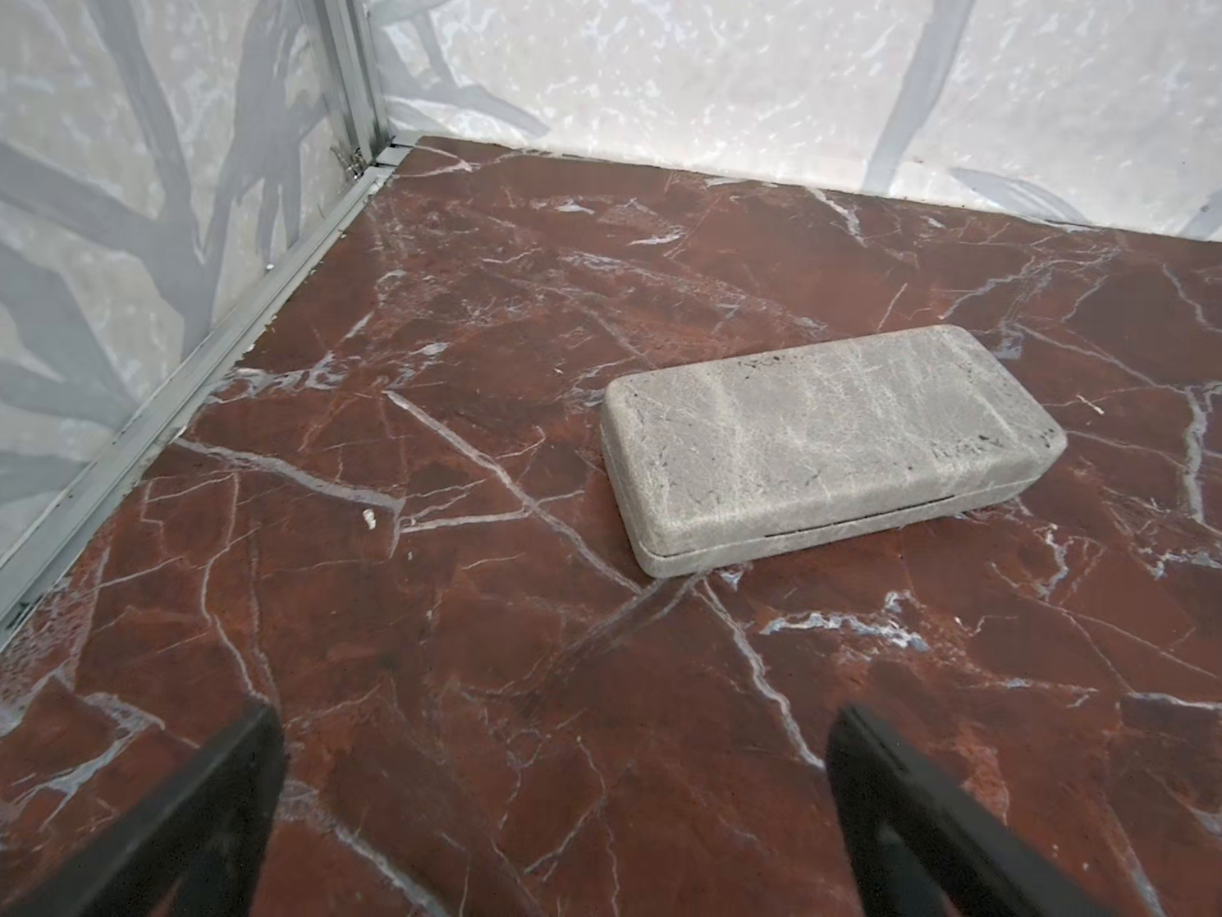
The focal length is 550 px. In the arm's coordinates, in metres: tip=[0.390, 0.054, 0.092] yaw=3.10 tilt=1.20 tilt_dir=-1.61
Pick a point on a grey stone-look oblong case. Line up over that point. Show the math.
Grey stone-look oblong case: pixel (828, 443)
Where the gripper would land: (550, 827)
Gap right in the image ≈ 0.099 m
Gap up in the image ≈ 0.100 m
Image right, in the arm's axes = (cos(yaw), sin(yaw)) = (cos(3.10), sin(3.10)) = (-0.999, 0.042)
Image up, in the arm's axes = (-sin(yaw), cos(yaw)) = (-0.042, -0.999)
Move = gap right * image right + gap up * image up = 0.099 * (-0.999, 0.042) + 0.100 * (-0.042, -0.999) = (-0.103, -0.096) m
New position = tip + move = (0.390, 0.054) + (-0.103, -0.096) = (0.287, -0.042) m
Distance to move = sqrt((-0.103)^2 + (-0.096)^2) = 0.141 m
Lined up already (within 0.02 m)? 0.141 >= 0.02, so no
